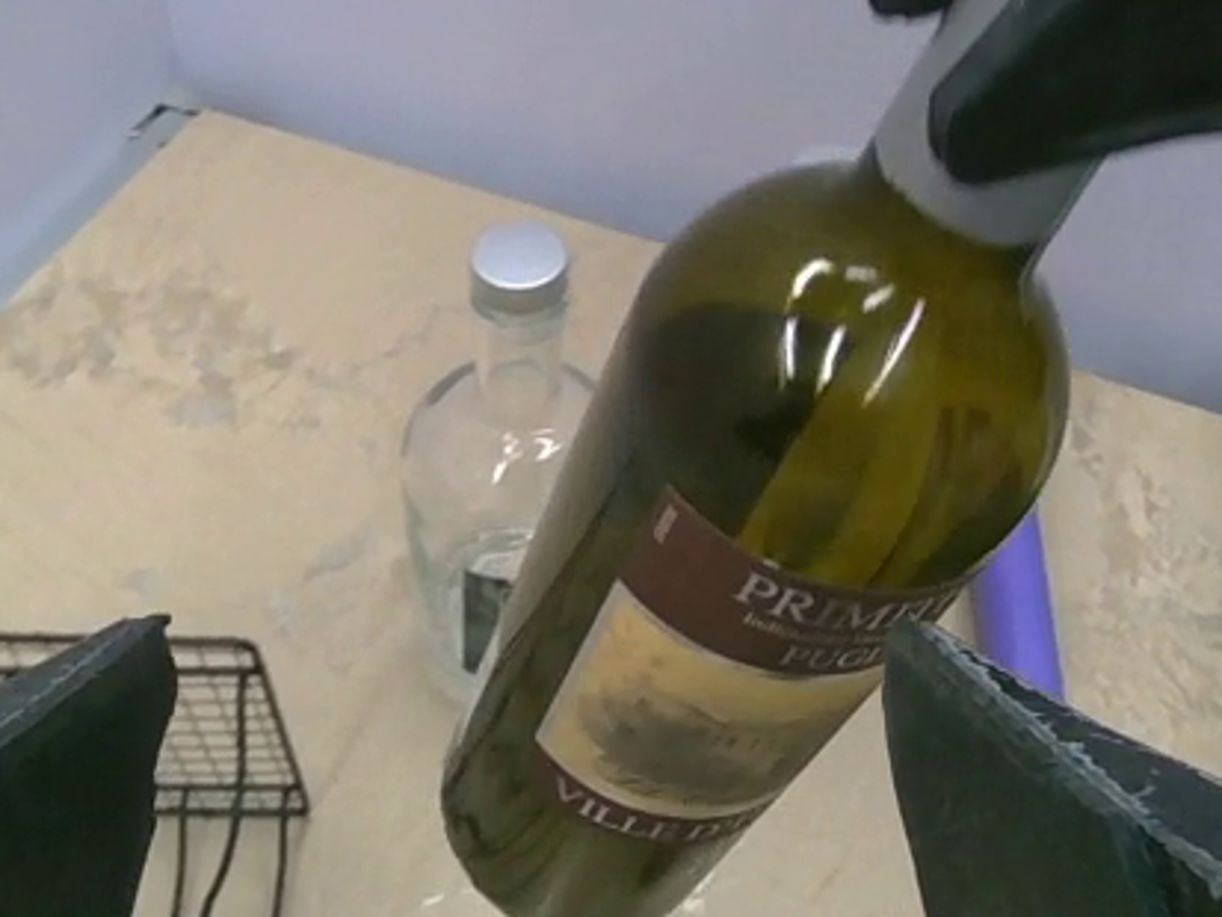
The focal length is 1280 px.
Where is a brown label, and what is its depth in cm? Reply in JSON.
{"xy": [735, 652], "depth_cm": 20.7}
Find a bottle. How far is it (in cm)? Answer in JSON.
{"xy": [498, 409], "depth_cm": 46.6}
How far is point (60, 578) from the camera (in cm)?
61.2
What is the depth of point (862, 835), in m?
0.55
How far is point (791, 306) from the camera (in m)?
0.18
